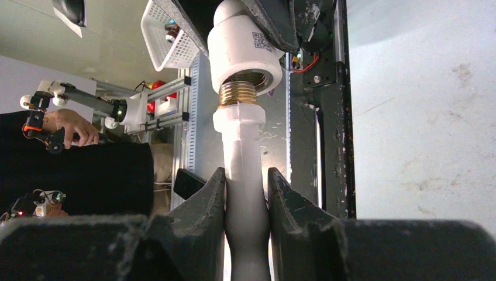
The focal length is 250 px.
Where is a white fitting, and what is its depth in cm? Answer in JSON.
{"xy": [241, 52], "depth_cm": 11.8}
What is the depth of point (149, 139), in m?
1.091
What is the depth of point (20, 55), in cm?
161.1
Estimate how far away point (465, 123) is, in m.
0.359
